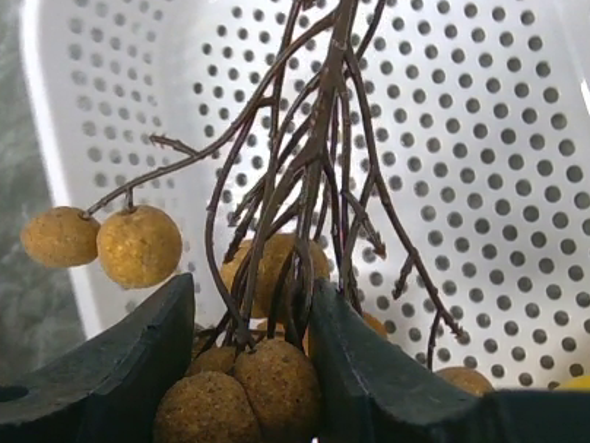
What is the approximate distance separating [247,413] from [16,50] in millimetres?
320

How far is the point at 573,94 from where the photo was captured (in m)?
0.253

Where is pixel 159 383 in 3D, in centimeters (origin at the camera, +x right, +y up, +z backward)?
(-2.4, -2.9, -10.1)

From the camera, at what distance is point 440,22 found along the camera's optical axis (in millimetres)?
268

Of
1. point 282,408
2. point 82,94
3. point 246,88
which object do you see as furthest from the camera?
point 246,88

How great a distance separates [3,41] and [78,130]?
150mm

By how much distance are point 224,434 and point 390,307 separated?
0.191m

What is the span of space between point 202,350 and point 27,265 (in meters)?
0.255

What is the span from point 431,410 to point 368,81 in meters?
0.229

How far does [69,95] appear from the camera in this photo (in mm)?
243

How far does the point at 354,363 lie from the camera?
0.090 m

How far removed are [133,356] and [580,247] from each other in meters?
0.222

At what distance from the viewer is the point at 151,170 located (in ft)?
0.922

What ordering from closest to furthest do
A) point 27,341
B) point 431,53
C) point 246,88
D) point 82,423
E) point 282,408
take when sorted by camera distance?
point 82,423 → point 282,408 → point 431,53 → point 246,88 → point 27,341

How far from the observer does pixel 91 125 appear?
0.252 m

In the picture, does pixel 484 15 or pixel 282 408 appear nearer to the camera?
pixel 282 408

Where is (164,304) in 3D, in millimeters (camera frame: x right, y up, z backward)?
(-28, -18, -120)

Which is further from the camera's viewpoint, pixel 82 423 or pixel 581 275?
pixel 581 275

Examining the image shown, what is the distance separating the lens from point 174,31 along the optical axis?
0.301 metres

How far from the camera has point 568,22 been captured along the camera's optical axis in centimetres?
25.0

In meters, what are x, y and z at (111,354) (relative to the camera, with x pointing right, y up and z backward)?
(-0.030, -0.022, -0.092)

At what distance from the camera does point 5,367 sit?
35.4 centimetres

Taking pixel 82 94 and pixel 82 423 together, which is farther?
pixel 82 94
